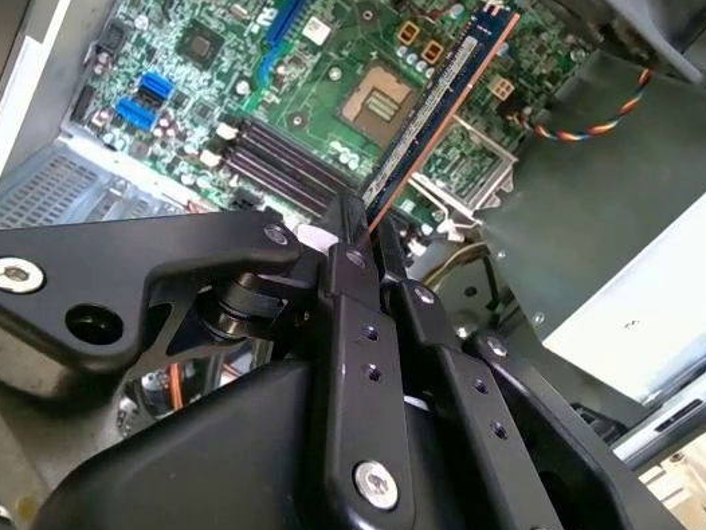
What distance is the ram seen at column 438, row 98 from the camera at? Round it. Roughly 5 inches
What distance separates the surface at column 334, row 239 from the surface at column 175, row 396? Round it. Roughly 11 inches
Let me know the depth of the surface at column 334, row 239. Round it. Roughly 5 inches
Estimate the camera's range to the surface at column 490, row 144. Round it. Roughly 13 inches
